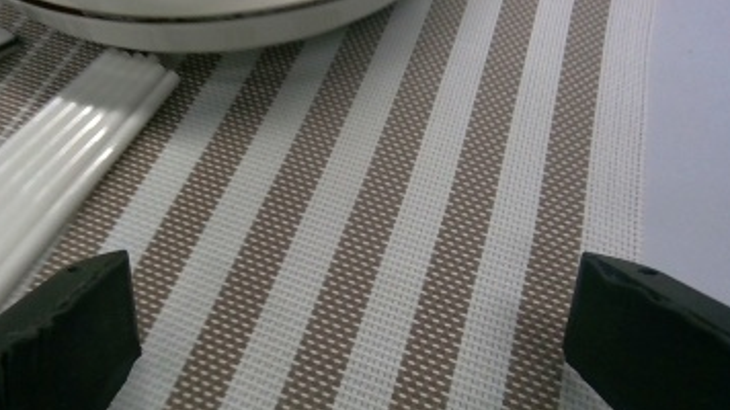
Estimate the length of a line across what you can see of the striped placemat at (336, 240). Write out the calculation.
True size ≈ 14.7 cm
Edges: (60, 240), (638, 240)
Size in the image = 638 - 60 = 578 px
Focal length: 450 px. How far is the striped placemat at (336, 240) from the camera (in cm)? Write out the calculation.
Depth = focal length · true size / size in the image = 450 · 14.7 / 578 = 11.4 cm
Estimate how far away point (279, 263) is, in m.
0.110
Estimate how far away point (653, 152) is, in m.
0.124
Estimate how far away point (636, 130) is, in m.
0.127
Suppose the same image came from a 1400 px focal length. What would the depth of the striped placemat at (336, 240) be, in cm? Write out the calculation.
Depth = focal length · true size / size in the image = 1400 · 14.7 / 578 = 35.6 cm
